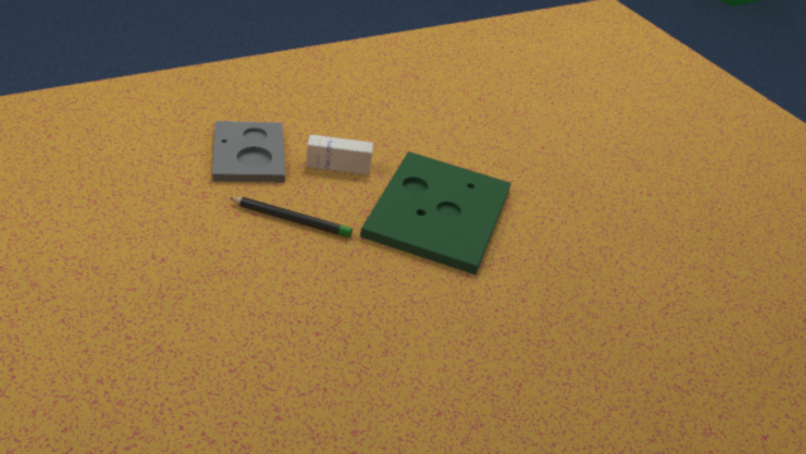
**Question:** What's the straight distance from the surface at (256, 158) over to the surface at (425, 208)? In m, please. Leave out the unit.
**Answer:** 0.17

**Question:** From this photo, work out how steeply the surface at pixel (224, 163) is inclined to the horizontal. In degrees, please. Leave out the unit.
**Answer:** 0

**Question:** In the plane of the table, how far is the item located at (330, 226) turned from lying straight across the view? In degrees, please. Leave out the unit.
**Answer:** 16

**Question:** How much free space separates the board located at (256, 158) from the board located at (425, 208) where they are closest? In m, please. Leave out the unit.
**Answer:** 0.09

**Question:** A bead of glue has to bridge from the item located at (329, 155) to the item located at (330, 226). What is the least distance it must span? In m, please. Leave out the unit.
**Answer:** 0.07

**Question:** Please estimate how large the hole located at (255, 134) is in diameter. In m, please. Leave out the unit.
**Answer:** 0.02

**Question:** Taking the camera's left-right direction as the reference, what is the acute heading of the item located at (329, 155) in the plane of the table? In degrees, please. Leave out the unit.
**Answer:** 2

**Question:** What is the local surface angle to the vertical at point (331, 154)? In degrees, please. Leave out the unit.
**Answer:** 2

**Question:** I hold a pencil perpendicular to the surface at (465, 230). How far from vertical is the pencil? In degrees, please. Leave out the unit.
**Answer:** 0

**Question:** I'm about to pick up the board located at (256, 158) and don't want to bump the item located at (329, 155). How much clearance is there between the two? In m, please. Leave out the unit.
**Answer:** 0.02

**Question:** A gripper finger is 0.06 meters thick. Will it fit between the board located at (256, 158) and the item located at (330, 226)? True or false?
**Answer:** False

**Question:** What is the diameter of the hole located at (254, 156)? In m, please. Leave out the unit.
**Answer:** 0.03

